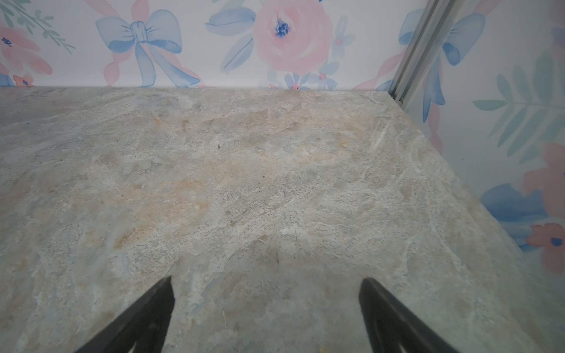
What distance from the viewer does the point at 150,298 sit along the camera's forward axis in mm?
78

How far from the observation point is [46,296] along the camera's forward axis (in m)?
0.157

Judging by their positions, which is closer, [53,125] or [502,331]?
[502,331]

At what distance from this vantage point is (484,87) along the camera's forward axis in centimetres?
28.3

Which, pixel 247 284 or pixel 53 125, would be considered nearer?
pixel 247 284

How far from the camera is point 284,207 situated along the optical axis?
0.705ft

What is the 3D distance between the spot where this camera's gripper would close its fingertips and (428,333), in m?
0.061

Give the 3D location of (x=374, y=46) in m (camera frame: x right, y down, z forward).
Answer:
(0.204, -0.232, 0.376)

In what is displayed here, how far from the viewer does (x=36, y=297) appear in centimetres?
15.6

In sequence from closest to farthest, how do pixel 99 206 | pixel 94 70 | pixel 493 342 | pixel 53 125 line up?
pixel 493 342
pixel 99 206
pixel 53 125
pixel 94 70

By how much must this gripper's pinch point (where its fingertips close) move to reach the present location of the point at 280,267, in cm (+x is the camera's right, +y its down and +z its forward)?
(1.3, 2.5, 8.1)

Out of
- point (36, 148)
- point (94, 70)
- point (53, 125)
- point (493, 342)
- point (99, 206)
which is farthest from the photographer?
point (94, 70)

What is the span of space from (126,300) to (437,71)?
1.757ft

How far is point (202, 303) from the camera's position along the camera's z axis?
0.156m

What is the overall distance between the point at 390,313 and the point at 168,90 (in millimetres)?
429

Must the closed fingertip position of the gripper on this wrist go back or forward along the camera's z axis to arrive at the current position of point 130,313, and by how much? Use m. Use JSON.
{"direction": "back", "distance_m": 0.023}

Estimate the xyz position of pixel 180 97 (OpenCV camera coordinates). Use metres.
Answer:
(-0.155, -0.133, 0.355)

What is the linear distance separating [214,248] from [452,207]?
0.260m

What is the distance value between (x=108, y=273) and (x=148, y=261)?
3.2cm

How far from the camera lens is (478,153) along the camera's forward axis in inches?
11.35

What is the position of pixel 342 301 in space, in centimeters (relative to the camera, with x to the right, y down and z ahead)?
(6.1, 9.5, 15.9)

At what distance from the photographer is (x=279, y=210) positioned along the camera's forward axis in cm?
21.3

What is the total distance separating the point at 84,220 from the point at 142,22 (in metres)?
0.327

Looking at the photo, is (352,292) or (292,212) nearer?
(352,292)

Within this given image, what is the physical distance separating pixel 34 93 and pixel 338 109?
545mm

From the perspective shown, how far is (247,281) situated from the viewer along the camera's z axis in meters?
0.167

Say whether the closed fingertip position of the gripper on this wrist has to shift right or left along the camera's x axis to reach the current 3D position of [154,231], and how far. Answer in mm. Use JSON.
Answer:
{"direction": "left", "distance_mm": 110}
